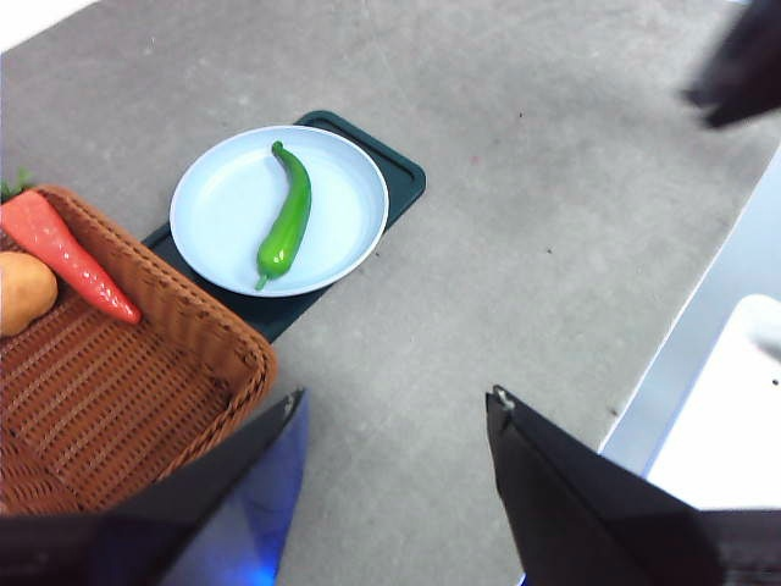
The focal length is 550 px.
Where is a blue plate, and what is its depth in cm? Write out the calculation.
Position in the image: (228, 195)
Endpoints: (171, 211), (387, 211)
Size in pixels = 387 - 171 = 216 px
True size ~ 20.1 cm
Distance = focal length * true size / size in pixels = 550 * 20.1 / 216 = 51.2 cm
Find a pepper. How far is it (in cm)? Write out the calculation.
Position in the image: (31, 220)
Endpoints: (10, 200), (133, 323)
Size in pixels = sqrt((133 - 10)**2 + (323 - 200)**2) = 174 px
True size ~ 13.7 cm
Distance = focal length * true size / size in pixels = 550 * 13.7 / 174 = 43.3 cm
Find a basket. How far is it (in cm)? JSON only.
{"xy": [112, 403], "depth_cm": 43.6}
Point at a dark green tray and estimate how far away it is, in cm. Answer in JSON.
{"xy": [270, 314], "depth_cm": 49.0}
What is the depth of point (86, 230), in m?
0.468
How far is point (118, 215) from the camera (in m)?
0.545
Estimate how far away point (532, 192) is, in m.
0.575
